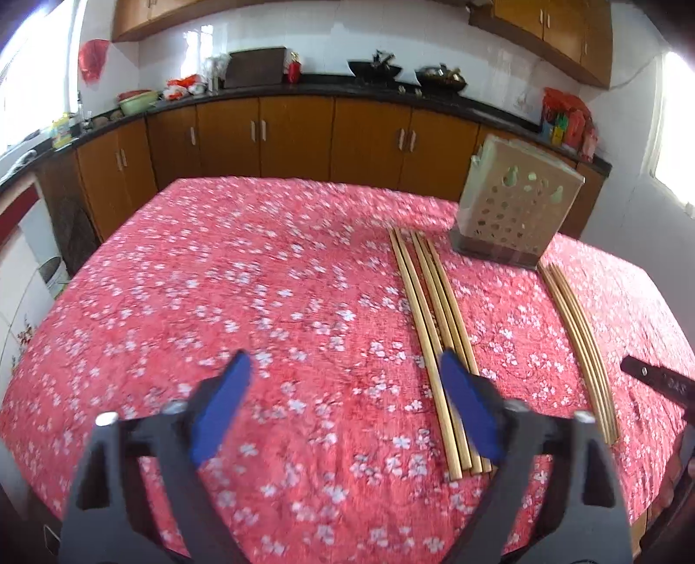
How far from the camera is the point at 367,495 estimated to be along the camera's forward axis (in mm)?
111

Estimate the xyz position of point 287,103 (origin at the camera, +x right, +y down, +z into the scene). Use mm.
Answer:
(-285, -867, 1047)

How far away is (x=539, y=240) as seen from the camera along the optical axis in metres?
0.258

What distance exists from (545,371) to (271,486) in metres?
0.227

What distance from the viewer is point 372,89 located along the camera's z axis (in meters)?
1.109

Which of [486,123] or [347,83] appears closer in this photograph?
[486,123]

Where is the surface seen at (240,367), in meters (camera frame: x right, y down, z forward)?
(-0.043, 0.034, 0.099)

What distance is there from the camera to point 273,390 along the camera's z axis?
0.510 ft

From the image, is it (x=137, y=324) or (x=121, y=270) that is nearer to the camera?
(x=137, y=324)

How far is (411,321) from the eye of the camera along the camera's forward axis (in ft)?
0.688

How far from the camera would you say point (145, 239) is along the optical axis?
0.256m

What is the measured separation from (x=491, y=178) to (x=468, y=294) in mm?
119

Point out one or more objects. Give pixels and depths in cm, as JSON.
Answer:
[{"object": "holder", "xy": [517, 208], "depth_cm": 24.0}, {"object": "bench", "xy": [217, 304], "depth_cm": 20.1}]

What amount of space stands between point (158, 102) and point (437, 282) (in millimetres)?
2097

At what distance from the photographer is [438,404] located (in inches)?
6.01

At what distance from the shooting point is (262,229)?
28.6 centimetres

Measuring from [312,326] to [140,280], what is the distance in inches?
7.16

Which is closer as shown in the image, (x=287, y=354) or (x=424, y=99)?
(x=287, y=354)
